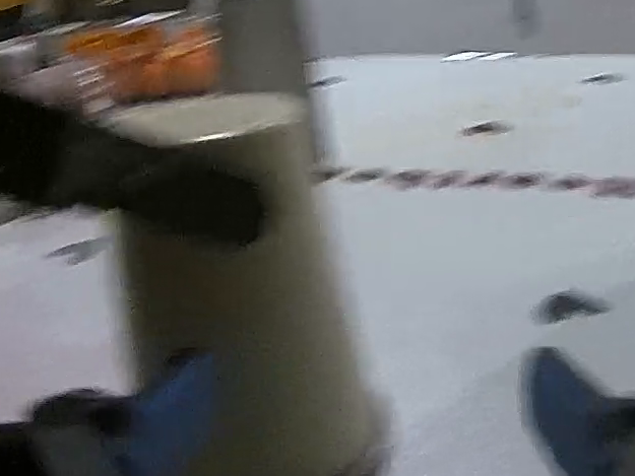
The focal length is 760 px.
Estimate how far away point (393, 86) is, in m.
0.667
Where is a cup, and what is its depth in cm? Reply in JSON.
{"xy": [238, 282], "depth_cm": 16.7}
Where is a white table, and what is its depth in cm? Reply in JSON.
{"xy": [563, 282], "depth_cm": 30.9}
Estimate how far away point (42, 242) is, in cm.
39.3
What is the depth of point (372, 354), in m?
0.270
